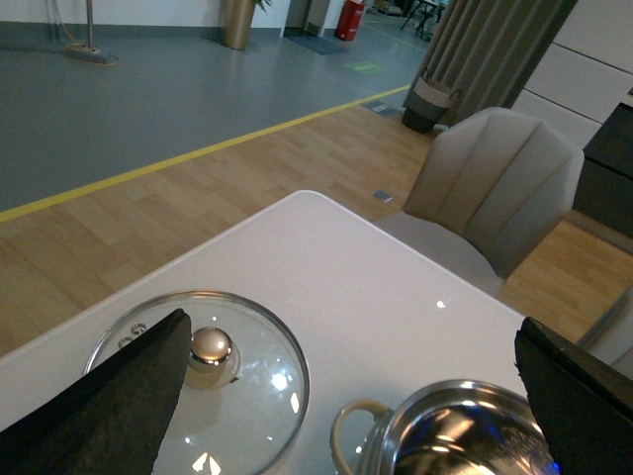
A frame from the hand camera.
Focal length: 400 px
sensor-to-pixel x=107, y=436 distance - 6.7 cm
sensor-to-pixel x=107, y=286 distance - 139.6 cm
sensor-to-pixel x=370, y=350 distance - 54.4 cm
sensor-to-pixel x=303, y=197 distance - 80.0 cm
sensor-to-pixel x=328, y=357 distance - 51.3 cm
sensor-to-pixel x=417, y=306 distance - 64.6 cm
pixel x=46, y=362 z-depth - 41.2 cm
